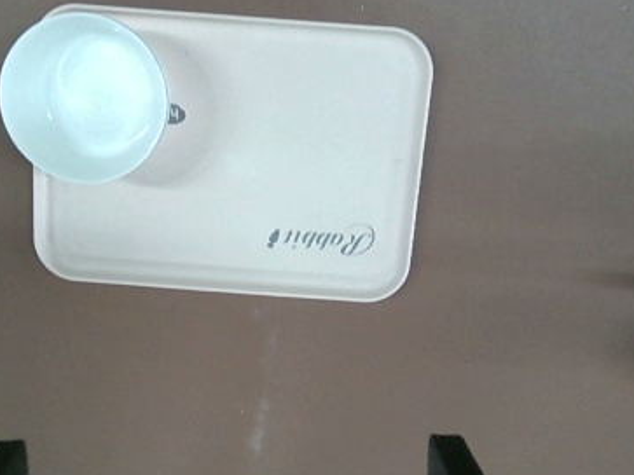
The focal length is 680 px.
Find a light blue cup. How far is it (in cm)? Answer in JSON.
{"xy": [81, 86], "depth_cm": 51.4}
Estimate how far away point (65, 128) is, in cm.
52.0
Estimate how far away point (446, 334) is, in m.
0.574
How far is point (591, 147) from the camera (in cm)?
53.6
